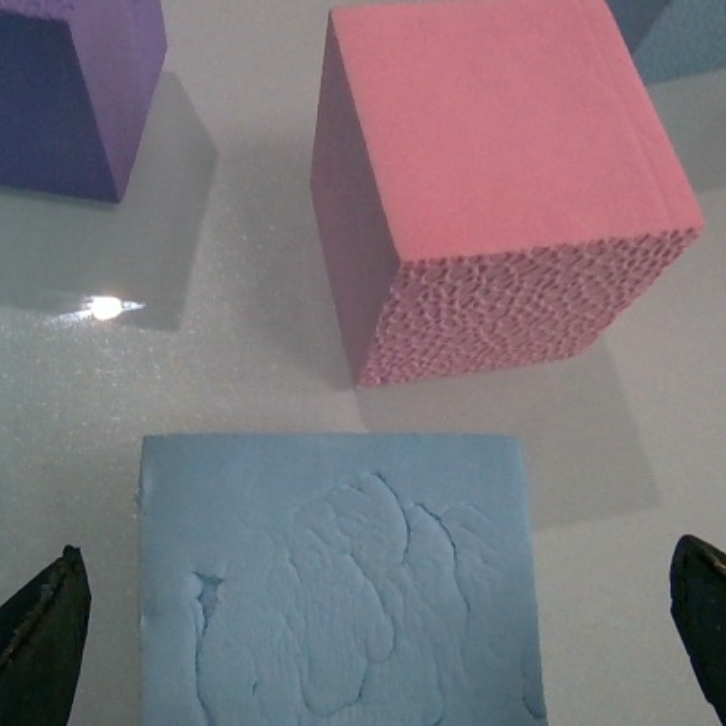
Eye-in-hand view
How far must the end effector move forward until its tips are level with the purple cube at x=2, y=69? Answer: approximately 3.4 inches
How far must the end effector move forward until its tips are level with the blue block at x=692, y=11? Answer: approximately 5.8 inches
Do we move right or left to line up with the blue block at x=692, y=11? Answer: right
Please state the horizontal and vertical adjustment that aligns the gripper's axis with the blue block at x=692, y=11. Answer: right: 4.0 inches / up: 2.5 inches
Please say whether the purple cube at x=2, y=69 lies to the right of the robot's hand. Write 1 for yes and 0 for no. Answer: 0
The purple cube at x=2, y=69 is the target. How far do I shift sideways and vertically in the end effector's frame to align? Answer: left: 2.8 inches / up: 2.1 inches
